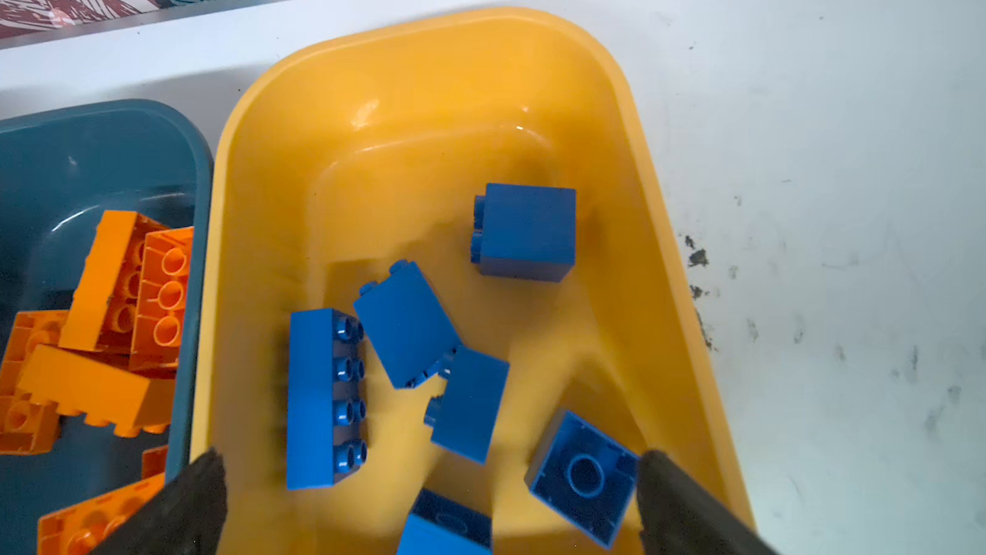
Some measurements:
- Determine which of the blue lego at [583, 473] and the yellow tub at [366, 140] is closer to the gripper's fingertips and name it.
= blue lego
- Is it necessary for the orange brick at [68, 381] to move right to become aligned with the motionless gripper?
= Yep.
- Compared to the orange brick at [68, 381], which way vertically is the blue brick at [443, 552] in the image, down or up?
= down
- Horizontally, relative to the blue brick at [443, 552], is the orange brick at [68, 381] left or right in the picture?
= left
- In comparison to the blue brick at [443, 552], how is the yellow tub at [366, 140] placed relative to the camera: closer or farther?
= farther
